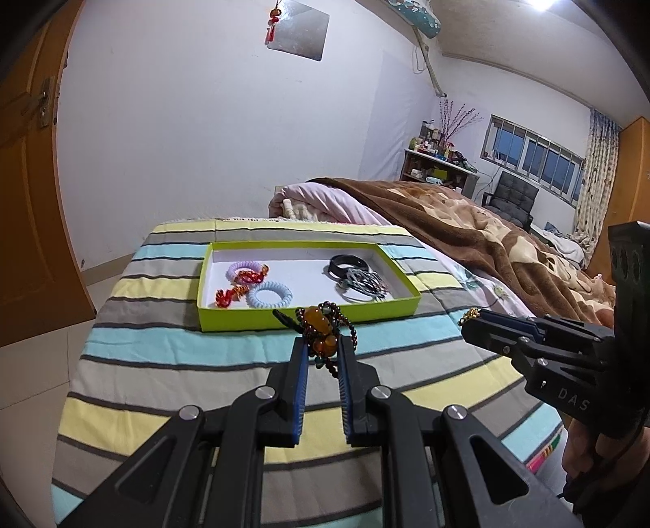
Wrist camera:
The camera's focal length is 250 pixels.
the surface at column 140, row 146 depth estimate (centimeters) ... 81.9
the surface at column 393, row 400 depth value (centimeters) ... 7.4
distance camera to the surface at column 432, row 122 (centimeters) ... 223.0
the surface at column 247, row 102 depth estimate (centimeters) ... 105.4
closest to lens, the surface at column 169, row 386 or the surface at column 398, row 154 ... surface at column 169, row 386
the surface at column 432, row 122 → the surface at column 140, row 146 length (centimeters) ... 280.7
